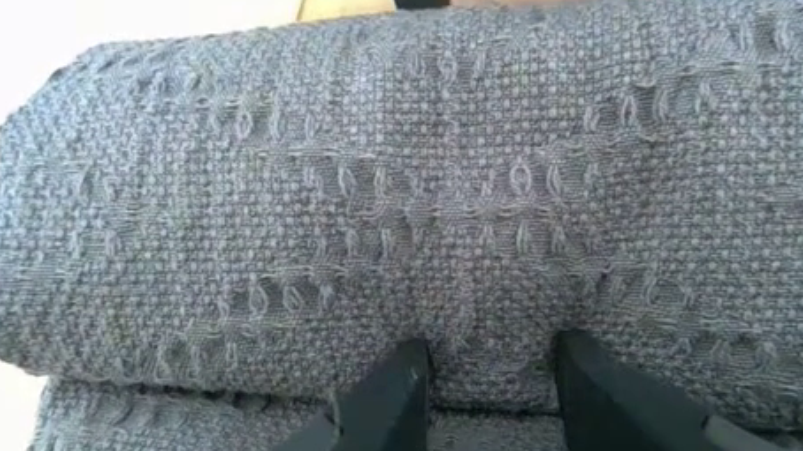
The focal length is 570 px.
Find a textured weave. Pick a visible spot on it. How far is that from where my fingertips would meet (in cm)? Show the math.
Where the fingertips would meet: pixel (501, 372), depth: about 11.0 cm
Textured weave: pixel (685, 170), depth: about 10.2 cm
Ahead = object depth - fingertip depth = 10.2 - 11.0 = -0.8 cm
Right of the fingertips: about 3.2 cm
Down from the fingertips: about -3.7 cm
Distance = sqrt(ahead^2 + right^2 + down^2) = sqrt((-0.8)^2 + 3.2^2 + (-3.7)^2) = 5.0 cm
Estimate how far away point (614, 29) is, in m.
0.109
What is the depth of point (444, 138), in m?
0.109
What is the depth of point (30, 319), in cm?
11.6
